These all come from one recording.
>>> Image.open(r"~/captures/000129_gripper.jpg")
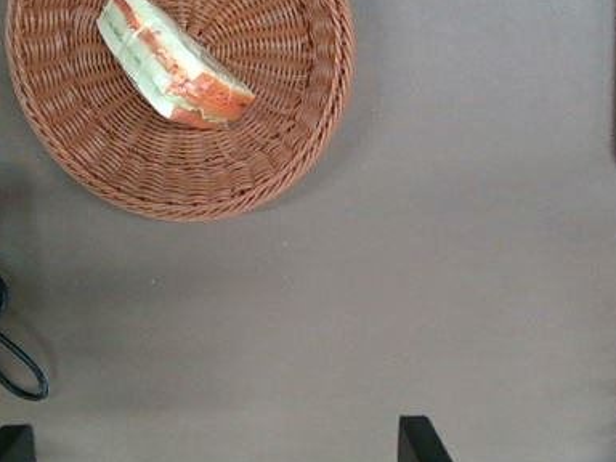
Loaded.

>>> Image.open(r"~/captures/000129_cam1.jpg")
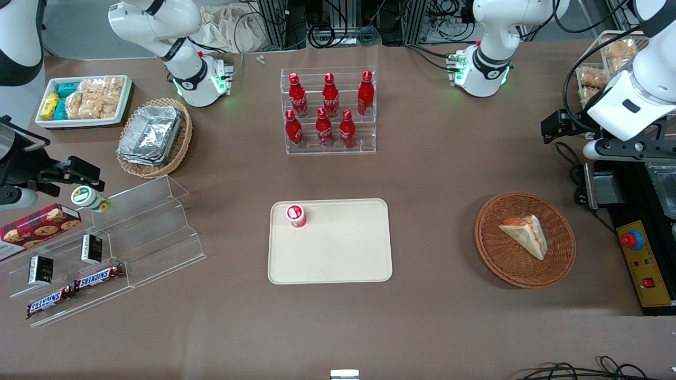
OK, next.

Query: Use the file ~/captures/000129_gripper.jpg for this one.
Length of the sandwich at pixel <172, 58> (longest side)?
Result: 14.9 cm
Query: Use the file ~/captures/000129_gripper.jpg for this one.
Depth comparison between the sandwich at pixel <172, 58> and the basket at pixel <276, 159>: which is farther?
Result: the basket
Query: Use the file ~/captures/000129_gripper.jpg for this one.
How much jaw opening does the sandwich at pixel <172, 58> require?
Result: 5.8 cm
